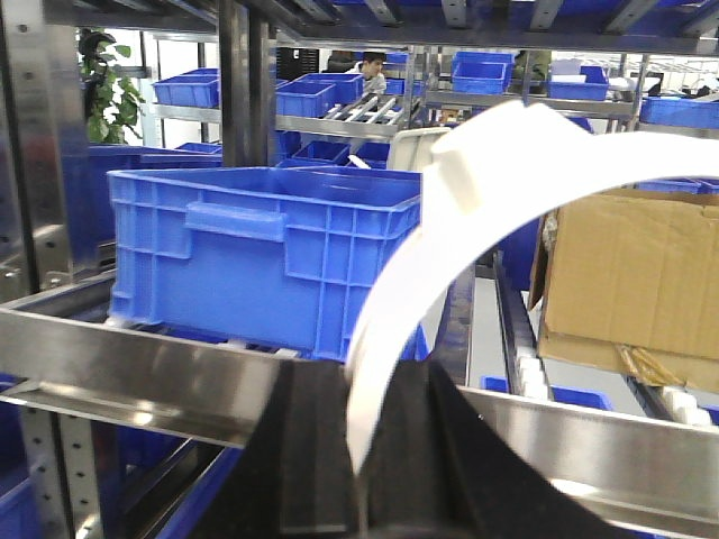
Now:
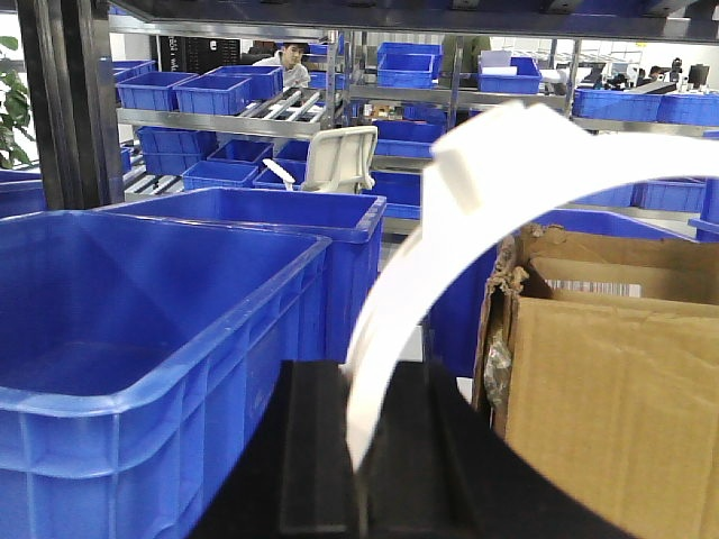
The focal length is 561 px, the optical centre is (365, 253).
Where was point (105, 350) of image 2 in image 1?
hidden
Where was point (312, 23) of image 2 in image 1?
[424, 39]
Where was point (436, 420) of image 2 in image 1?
on the gripper
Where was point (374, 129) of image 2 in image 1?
[448, 130]
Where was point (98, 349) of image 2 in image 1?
hidden
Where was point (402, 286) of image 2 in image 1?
moved
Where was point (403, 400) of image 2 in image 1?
on the gripper
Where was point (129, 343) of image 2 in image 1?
hidden
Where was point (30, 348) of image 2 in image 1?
hidden
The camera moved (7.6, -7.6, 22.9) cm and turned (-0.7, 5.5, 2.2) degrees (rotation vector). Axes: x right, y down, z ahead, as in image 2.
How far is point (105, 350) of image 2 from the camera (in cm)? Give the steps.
Match in image 1: hidden, so can't triangulate
Estimated depth ≈ 63.1 cm
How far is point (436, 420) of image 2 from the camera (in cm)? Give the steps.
Match in image 1: it moves with the camera, so can't triangulate
Estimated depth ≈ 9.6 cm
